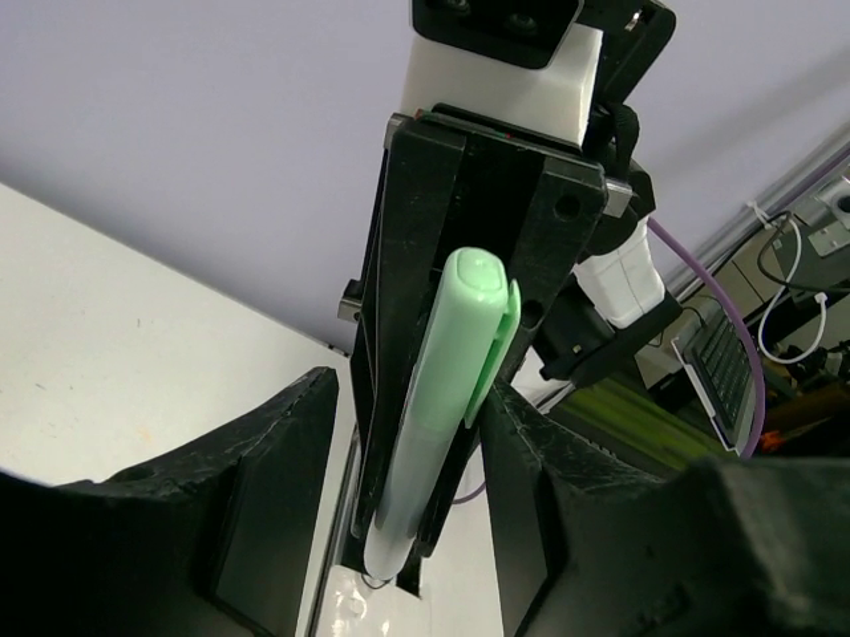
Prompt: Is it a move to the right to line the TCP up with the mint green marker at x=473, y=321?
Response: yes

